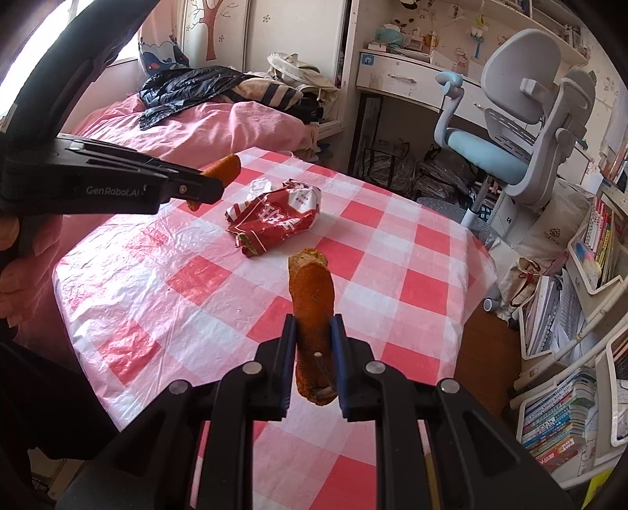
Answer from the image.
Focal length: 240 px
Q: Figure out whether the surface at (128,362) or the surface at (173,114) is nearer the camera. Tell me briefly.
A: The surface at (128,362), I think.
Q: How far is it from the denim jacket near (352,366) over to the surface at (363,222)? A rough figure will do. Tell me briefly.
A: This photo doesn't show any denim jacket.
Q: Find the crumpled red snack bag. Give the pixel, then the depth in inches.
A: (274,220), 12 inches
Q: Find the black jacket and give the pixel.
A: (185,87)
